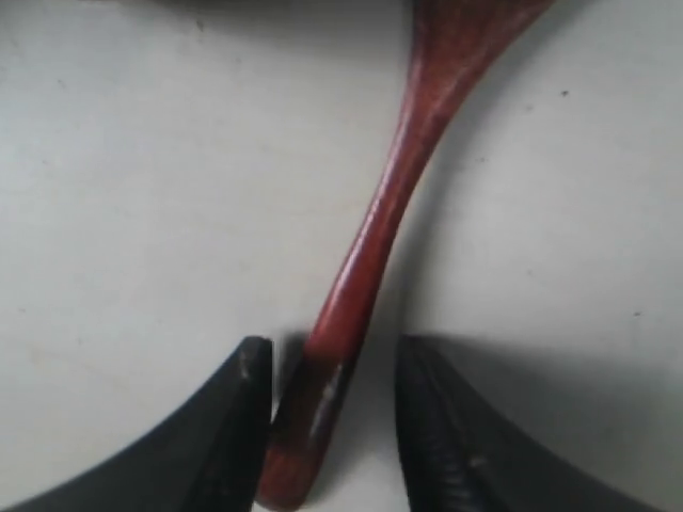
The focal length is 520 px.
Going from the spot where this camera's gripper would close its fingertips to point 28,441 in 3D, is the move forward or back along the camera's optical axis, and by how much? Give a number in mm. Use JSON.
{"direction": "forward", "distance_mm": 21}

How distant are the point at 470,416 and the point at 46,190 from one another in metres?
0.108

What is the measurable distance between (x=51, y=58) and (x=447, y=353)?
114 millimetres

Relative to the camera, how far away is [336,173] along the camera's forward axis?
0.395ft

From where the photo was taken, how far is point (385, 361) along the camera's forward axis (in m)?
0.128

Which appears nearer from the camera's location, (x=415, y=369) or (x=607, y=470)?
(x=415, y=369)

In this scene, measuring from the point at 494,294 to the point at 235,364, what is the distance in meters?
0.062

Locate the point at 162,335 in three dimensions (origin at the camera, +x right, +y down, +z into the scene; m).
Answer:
(-0.044, 0.025, 0.132)

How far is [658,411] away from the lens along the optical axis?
12.6 centimetres

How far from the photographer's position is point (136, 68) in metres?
0.119

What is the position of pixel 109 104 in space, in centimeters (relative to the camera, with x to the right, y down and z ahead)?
(-5.3, -3.0, 12.1)

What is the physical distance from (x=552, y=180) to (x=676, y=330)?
45mm

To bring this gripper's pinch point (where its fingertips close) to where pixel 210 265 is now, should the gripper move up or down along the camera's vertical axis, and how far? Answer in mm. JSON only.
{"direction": "up", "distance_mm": 25}

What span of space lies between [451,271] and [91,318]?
90 millimetres

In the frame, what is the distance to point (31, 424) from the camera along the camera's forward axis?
14.0cm

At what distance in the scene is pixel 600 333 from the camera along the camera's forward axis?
0.404ft

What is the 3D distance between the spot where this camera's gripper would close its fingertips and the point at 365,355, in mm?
11

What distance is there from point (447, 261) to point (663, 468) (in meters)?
0.074

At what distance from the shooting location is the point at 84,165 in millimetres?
125

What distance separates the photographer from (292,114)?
118mm

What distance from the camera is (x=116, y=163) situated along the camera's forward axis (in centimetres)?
12.4

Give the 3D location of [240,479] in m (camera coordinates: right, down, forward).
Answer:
(-0.016, 0.039, 0.085)

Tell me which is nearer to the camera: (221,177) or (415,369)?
(415,369)

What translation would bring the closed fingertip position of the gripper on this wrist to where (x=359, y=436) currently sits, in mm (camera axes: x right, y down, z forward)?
(5, 19, 13)
